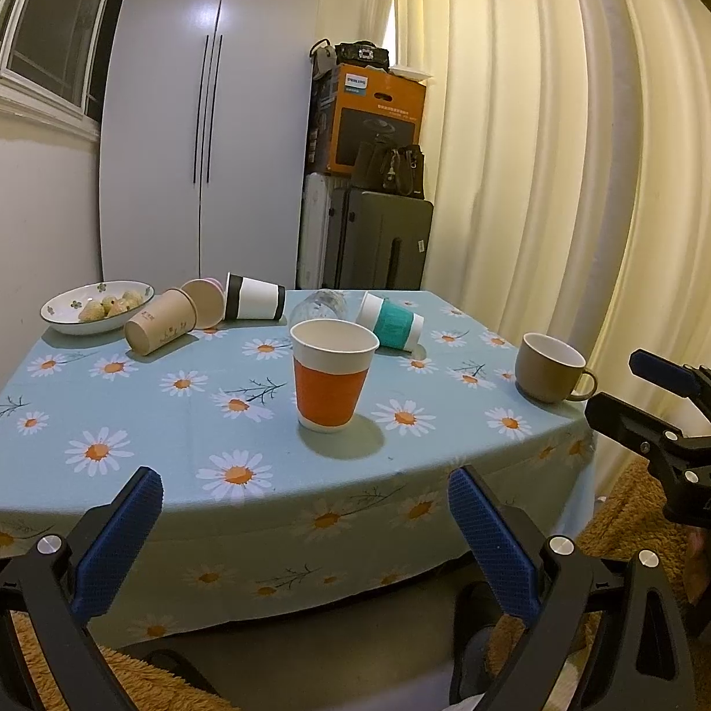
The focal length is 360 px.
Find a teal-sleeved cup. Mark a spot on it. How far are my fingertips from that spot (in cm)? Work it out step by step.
Where the fingertips would meet: pixel (306, 464), depth ≈ 13.1 cm
Teal-sleeved cup: pixel (397, 327), depth ≈ 47.8 cm
Forward = object depth - fingertip depth = 47.8 - 13.1 = 34.7 cm
Right of the fingertips ≈ 12.4 cm
Down from the fingertips ≈ -9.5 cm
Total distance = sqrt(forward^2 + right^2 + down^2) = sqrt(34.7^2 + 12.4^2 + (-9.5)^2) = 38.1 cm
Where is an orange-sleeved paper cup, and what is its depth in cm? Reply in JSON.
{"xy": [333, 353], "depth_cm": 28.5}
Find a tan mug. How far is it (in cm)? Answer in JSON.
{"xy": [549, 366], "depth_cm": 37.6}
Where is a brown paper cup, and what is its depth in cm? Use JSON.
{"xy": [168, 316], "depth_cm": 43.8}
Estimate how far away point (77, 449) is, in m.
0.274
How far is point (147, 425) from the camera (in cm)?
31.9
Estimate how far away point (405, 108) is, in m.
1.257
